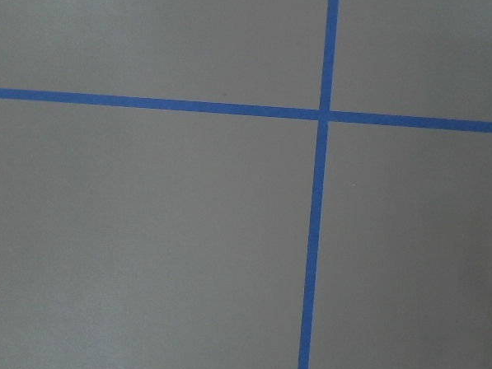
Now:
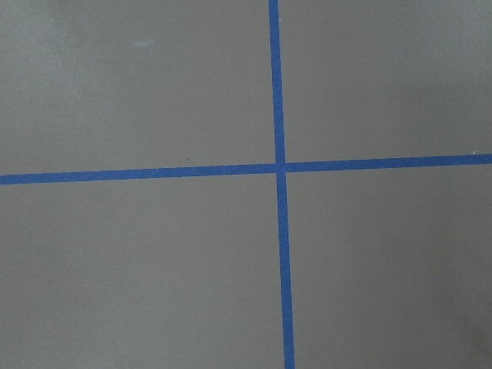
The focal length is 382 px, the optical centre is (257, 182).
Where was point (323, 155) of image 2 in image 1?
[371, 107]
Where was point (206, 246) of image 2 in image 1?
[235, 189]
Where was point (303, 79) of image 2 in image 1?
[361, 20]
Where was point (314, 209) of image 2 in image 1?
[353, 164]
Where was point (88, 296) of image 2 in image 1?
[109, 225]
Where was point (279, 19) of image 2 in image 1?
out of view
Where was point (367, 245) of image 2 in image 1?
[405, 208]
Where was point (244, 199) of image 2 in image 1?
[280, 145]
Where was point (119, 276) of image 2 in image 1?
[142, 209]
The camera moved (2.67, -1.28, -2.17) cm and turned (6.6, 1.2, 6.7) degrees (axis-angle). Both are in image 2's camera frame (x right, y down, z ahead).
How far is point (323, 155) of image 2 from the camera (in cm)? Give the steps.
In image 1: (371, 107)
Lens distortion: small
Corrected for the turn = (371, 107) rotated by (-6.6, -1.2, -6.7) degrees = (354, 140)
Disparity in x = 354 - 323 = 31 px
Pixels from centre = 354 - 257 = 97 px
Depth = (focal length * move right - pixels from centre * move ahead) / disparity = (382 * 2.67 - 97 * (-2.17)) / 31 = (1019.94 - (-210.49)) / 31 = 1230.43 / 31 = 39.7 cm
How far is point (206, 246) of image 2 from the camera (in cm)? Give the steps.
In image 1: (235, 189)
Lens distortion: small
Corrected for the turn = (235, 189) rotated by (-6.6, -1.2, -6.7) degrees = (230, 236)
Disparity in x = 230 - 206 = 24 px
Pixels from centre = 230 - 257 = -27 px
Depth = (focal length * move right - pixels from centre * move ahead) / disparity = (382 * 2.67 - (-27) * (-2.17)) / 24 = (1019.94 - 58.59) / 24 = 961.35 / 24 = 40.1 cm
